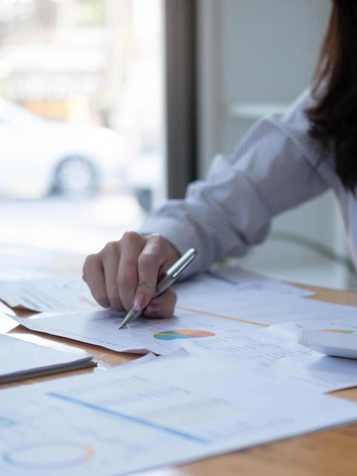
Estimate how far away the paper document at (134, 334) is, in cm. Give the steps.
Endpoints: (17, 322), (261, 326)
Physical size ≈ 27.9 cm
Size in pixels = √((261 − 17)² + (326 − 322)²) = 244 px
Focal length ≈ 750 px
Depth = focal length × physical size ÷ size in pixels = 750 × 27.9 ÷ 244 = 85.8 cm
